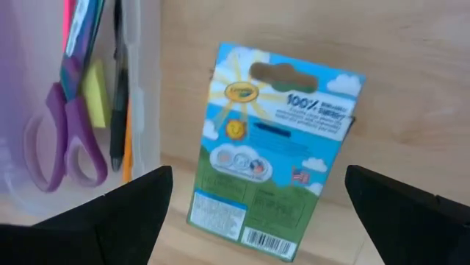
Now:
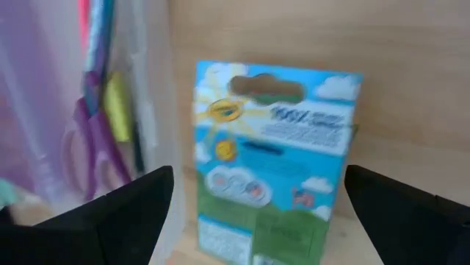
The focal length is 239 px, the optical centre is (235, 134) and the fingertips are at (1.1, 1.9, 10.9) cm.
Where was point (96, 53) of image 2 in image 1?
[79, 39]
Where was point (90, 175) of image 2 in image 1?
[61, 161]
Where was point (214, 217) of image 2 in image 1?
[211, 192]
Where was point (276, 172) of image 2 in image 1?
[280, 152]
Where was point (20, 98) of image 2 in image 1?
out of view
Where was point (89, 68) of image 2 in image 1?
[70, 54]
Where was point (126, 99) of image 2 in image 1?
[107, 86]
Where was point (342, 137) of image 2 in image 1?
[342, 126]
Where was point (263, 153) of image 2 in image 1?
[271, 134]
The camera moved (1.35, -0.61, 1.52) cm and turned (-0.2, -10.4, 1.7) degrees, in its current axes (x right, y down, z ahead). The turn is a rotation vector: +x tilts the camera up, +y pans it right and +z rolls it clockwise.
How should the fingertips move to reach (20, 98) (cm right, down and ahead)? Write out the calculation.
In image 1: out of view, so can't triangulate
Depth by eye: about 17.5 cm
Right of the camera: about -16.0 cm
Down from the camera: about -2.7 cm
Offset = (right, down, depth) - fingertips = (-16.0, -2.7, 17.5) - (1.1, 1.9, 10.9) = (-17.1, -4.6, 6.6) cm
Is that point where the fingertips would close? no
